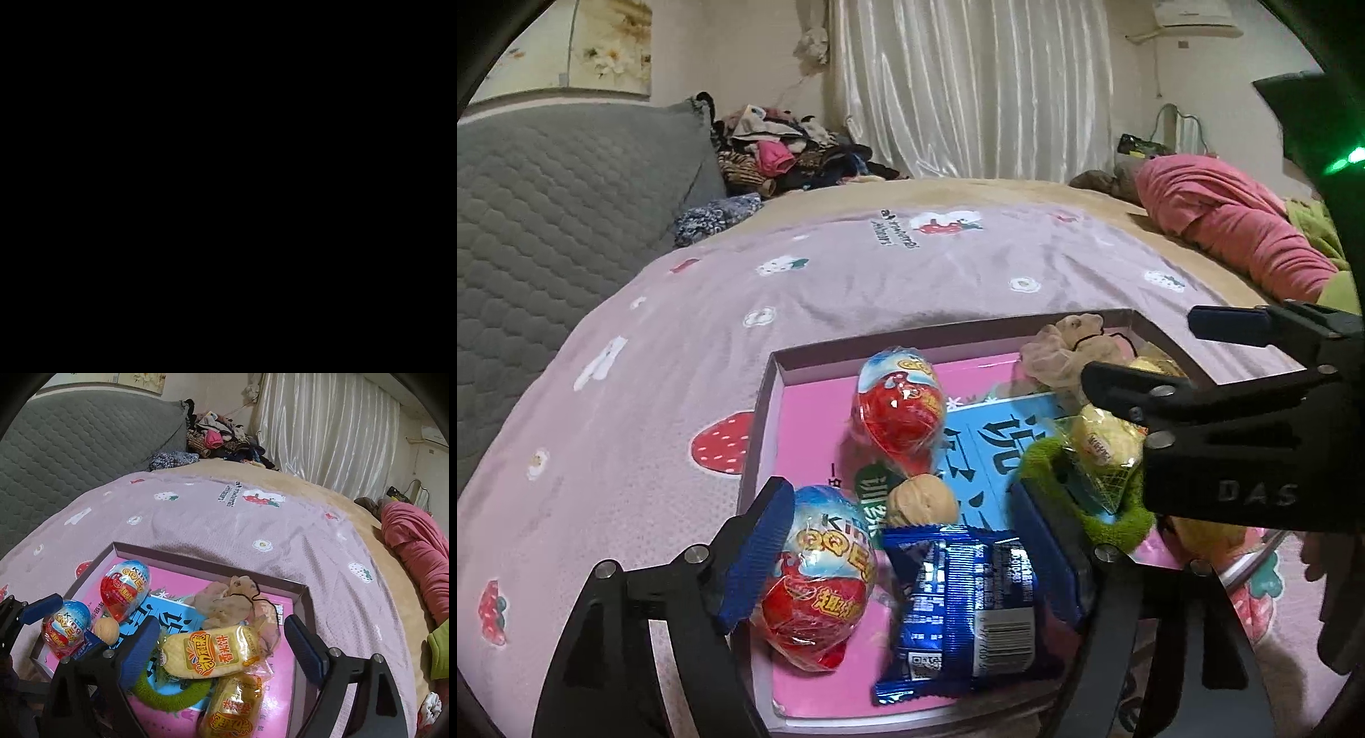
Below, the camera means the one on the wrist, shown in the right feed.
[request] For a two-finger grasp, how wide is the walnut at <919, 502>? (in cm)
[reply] The width of the walnut at <919, 502> is 3.0cm.
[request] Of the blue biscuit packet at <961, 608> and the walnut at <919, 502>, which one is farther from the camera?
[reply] Of the walnut at <919, 502> and the blue biscuit packet at <961, 608>, the camera is farther from the walnut.
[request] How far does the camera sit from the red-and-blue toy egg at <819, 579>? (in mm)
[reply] From the viewpoint of this photo, the red-and-blue toy egg at <819, 579> is 100mm away.
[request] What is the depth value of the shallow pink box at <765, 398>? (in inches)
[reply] The shallow pink box at <765, 398> has a depth from the camera of 8.1in.
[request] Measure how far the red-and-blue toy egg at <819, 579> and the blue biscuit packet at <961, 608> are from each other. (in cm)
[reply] Taking depth into account, the red-and-blue toy egg at <819, 579> and the blue biscuit packet at <961, 608> are 5.1cm apart.
